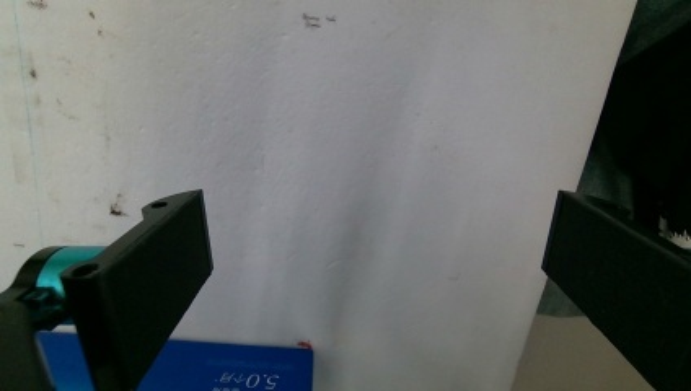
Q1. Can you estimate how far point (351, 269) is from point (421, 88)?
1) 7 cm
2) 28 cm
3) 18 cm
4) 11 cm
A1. 4) 11 cm

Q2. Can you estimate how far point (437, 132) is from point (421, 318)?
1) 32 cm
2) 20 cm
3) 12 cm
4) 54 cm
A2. 3) 12 cm

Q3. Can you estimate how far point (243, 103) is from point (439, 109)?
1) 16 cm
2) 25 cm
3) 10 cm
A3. 3) 10 cm

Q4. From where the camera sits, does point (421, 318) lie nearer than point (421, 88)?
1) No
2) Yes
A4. 1) No

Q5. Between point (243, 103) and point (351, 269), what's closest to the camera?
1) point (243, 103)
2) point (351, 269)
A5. 1) point (243, 103)

